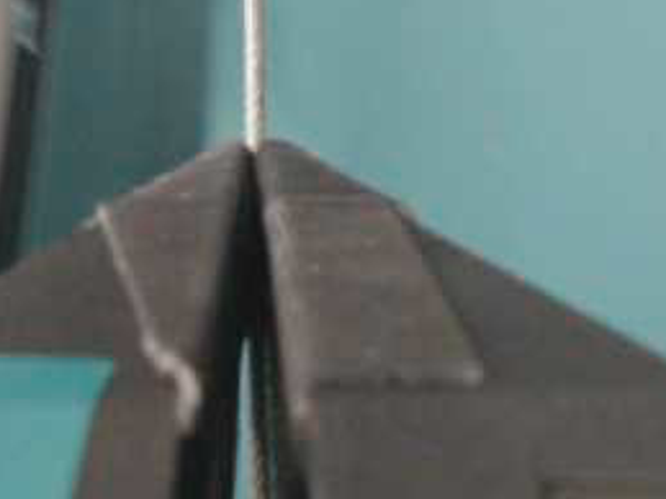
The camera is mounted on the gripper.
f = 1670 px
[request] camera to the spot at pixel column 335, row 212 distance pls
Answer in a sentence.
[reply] The spot at pixel column 335, row 212 appears at a camera distance of 12.4 cm.
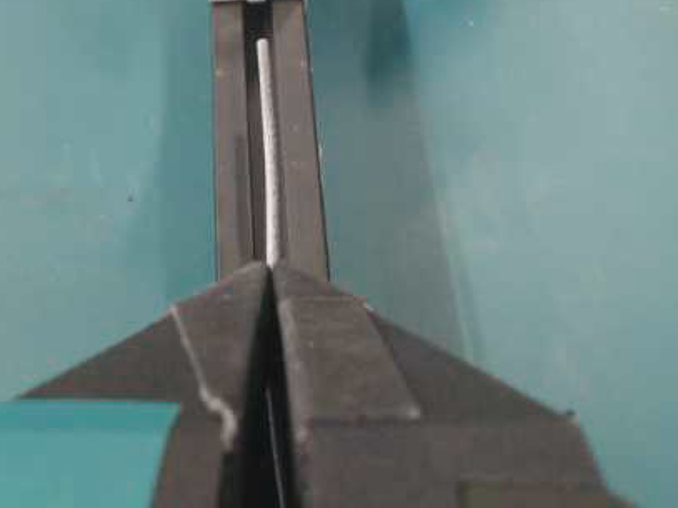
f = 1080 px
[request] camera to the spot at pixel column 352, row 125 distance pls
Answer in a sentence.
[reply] The spot at pixel column 352, row 125 appears at a camera distance of 25.5 cm.
